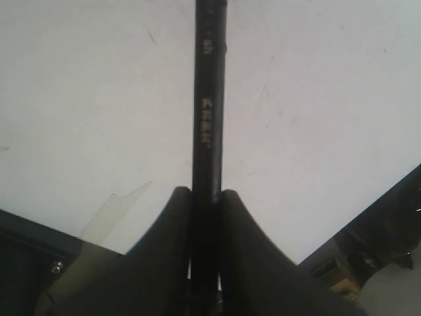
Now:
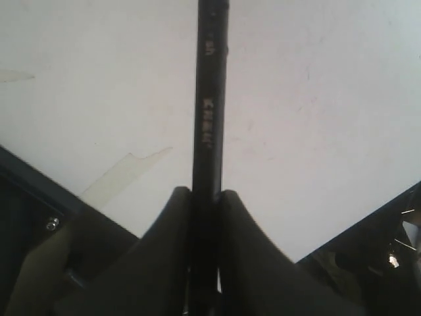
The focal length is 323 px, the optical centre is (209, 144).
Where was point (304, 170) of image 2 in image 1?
[290, 178]
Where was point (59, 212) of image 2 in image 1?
[61, 256]
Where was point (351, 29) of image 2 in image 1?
[302, 40]
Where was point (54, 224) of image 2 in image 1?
[58, 267]
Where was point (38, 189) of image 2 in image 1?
[38, 239]
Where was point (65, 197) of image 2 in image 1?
[65, 241]
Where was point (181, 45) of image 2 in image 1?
[133, 92]
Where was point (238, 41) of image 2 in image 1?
[188, 76]
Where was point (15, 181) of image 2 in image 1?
[16, 237]
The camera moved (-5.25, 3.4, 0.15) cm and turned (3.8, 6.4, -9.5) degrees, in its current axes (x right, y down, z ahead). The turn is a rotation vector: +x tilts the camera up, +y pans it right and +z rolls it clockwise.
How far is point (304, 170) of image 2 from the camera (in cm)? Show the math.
In image 1: (290, 178)
Lens distortion: small
Without the rotation = (290, 178) rotated by (-3.8, -6.4, 9.5) degrees = (245, 209)
Shift in x = 245 - 304 = -59 px
Pixels from centre = 245 - 209 = 36 px
Depth = (focal length · move right - pixels from centre · move ahead) / shift = (323 · (-5.25) - 36 · 0.15) / (-59) = (-1695.75 - 5.4) / (-59) = -1701.15 / (-59) = 28.8 cm
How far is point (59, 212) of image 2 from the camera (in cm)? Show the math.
In image 1: (61, 256)
Lens distortion: small
Without the rotation = (61, 256) rotated by (-3.8, -6.4, 9.5) degrees = (-10, 257)
Shift in x = -10 - 59 = -69 px
Pixels from centre = -10 - 209 = -219 px
Depth = (focal length · move right - pixels from centre · move ahead) / shift = (323 · (-5.25) - (-219) · 0.15) / (-69) = (-1695.75 - (-32.85)) / (-69) = -1662.9 / (-69) = 24.1 cm
